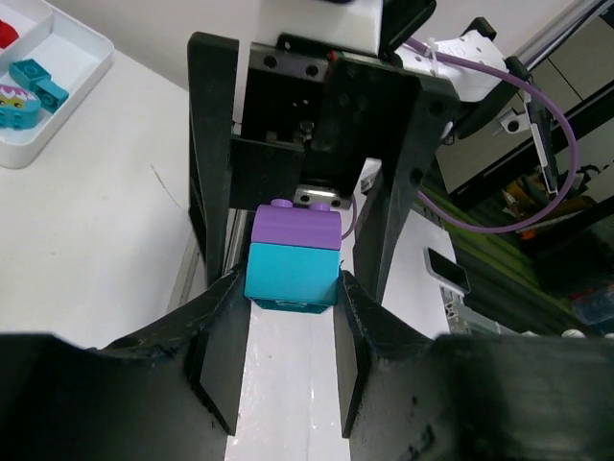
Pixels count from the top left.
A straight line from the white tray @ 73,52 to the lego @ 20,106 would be 18.7 centimeters long.
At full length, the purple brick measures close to 3.1 centimeters.
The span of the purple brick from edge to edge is 1.5 centimeters.
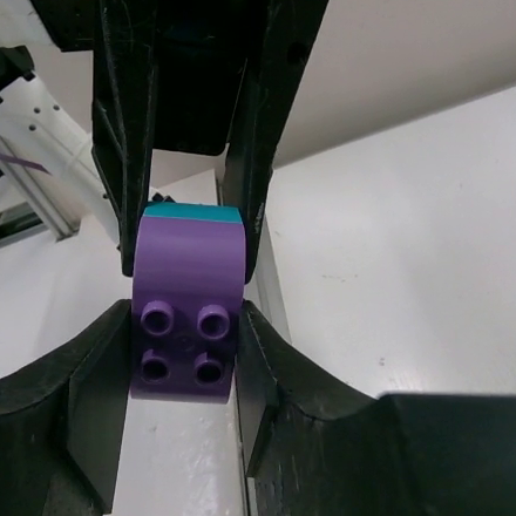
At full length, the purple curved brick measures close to 6.0 centimeters.
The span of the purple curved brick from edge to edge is 3.1 centimeters.
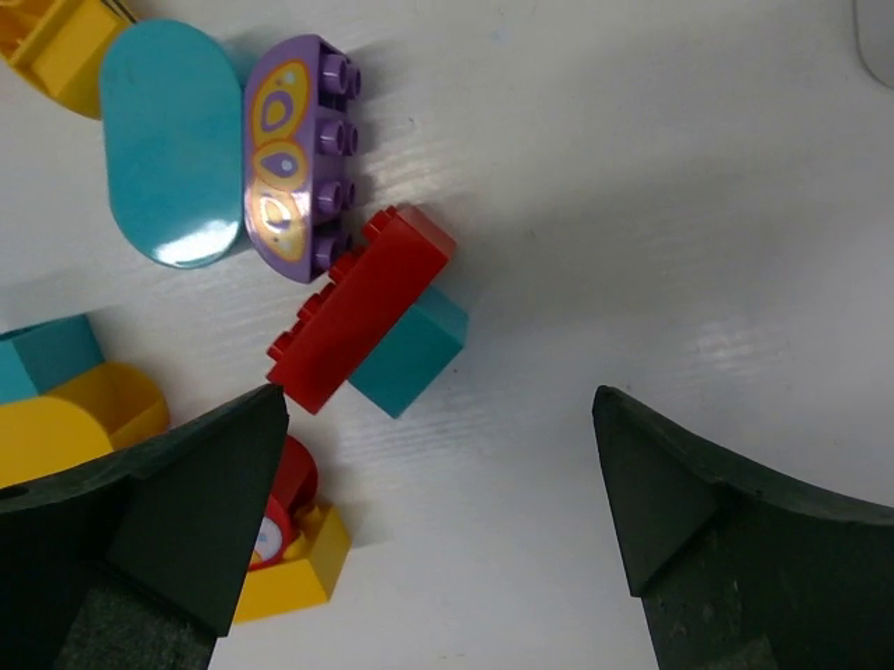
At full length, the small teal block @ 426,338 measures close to 3.9 centimeters.
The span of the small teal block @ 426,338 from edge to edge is 1.9 centimeters.
